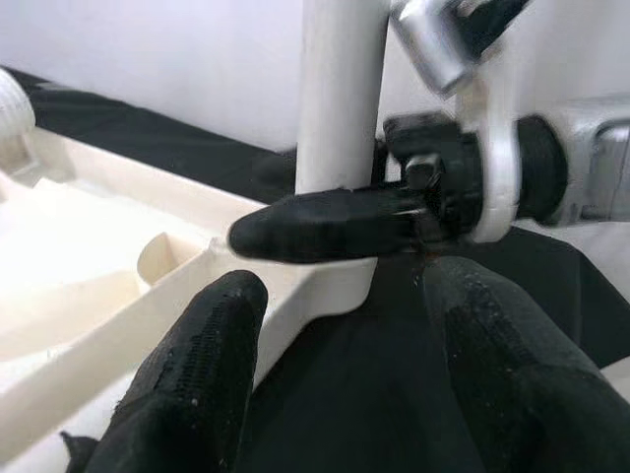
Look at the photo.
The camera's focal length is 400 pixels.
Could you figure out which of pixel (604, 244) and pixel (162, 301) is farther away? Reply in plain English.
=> Pixel (604, 244) is further away.
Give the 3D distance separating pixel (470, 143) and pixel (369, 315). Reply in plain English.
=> The distance is about 12 centimetres.
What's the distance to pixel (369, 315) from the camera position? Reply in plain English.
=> Close to 24 centimetres.
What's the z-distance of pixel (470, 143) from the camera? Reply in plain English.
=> About 16 centimetres.
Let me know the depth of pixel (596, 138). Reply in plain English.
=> Estimated at 16 centimetres.
